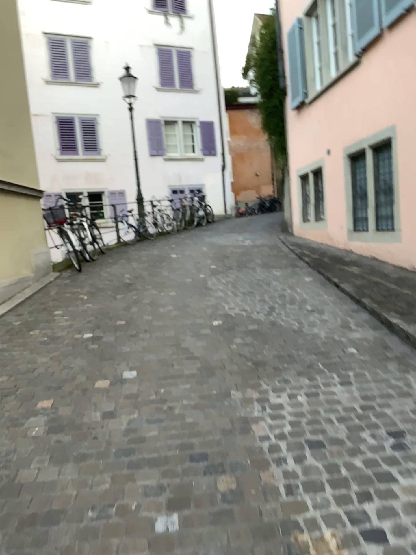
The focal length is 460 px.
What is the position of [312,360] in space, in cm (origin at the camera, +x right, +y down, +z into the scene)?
(74, 63, 330)

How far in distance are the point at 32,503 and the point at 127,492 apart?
1.33ft

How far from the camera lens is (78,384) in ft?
10.2

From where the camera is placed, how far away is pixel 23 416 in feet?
8.89

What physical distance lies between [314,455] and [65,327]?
111 inches

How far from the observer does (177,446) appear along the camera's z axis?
2.33 m

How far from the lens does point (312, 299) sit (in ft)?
15.5

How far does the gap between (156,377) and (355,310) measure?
2181mm

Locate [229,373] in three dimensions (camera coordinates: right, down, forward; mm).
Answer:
(154, 693, 3176)

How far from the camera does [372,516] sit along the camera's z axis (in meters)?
1.80

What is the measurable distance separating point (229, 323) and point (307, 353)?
3.21 feet

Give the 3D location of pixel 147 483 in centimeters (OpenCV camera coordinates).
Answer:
(-27, 94, 207)

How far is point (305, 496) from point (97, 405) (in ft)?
4.52

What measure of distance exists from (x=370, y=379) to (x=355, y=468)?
94cm

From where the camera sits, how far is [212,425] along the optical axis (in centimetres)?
252

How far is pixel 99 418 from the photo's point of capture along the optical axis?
8.65 feet

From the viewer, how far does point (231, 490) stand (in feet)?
6.55

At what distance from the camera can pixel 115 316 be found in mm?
4590
